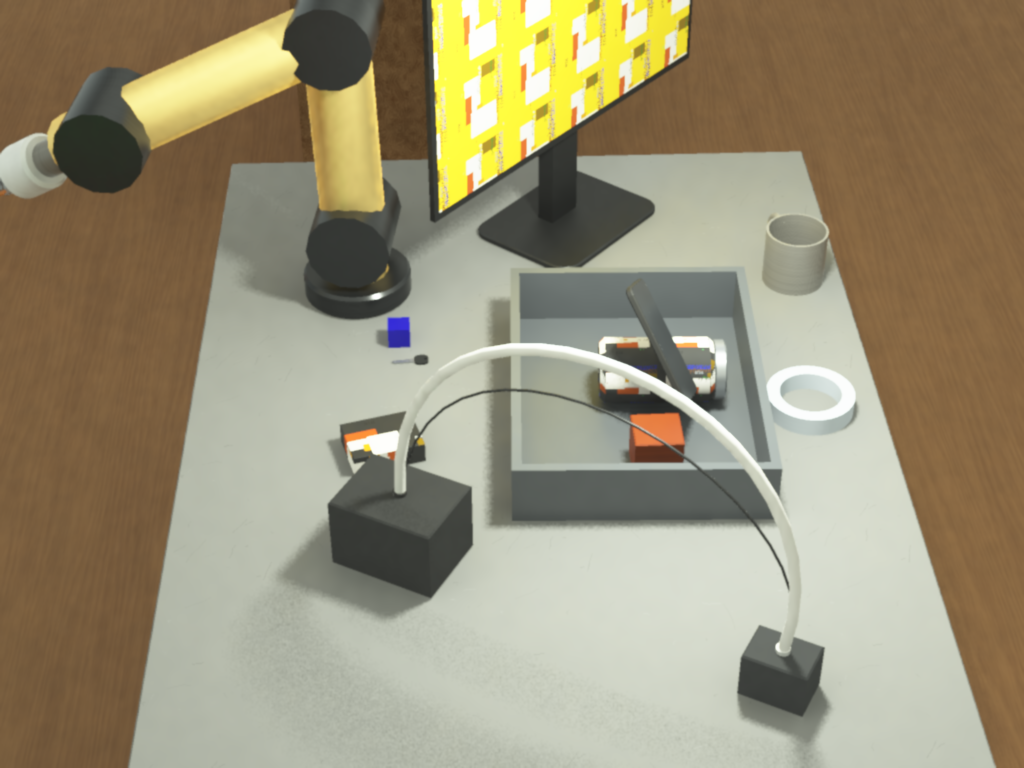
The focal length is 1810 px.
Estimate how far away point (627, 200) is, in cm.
256.7
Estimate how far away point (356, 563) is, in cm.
197.2
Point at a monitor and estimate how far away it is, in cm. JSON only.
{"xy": [537, 104], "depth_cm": 235.7}
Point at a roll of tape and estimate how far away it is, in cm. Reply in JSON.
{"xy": [813, 382], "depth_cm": 222.8}
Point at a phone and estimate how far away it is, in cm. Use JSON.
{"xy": [660, 339], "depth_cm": 210.3}
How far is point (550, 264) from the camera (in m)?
2.441
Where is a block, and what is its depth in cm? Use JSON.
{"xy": [399, 332], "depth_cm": 229.3}
